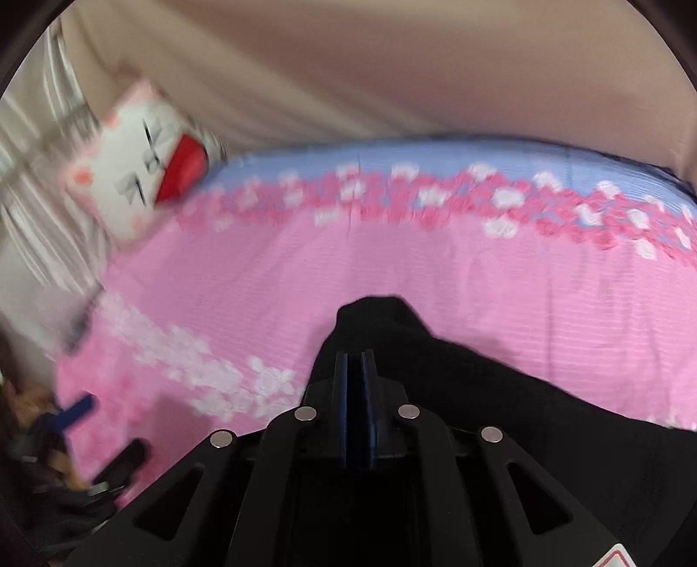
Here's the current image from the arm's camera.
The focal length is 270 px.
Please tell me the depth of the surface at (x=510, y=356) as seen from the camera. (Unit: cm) 15.4
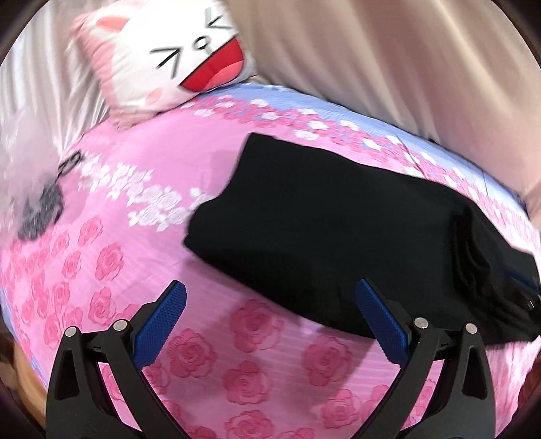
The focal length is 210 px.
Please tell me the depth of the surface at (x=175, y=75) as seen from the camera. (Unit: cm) 30.0
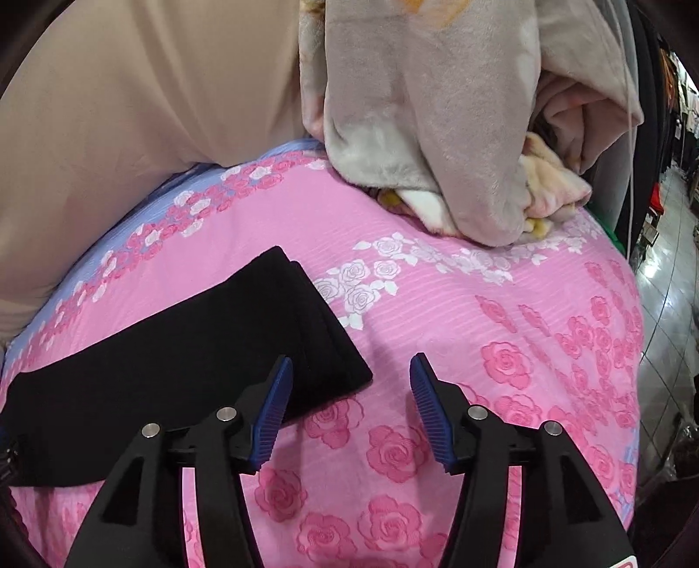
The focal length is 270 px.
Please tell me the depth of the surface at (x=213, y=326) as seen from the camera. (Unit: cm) 17.9
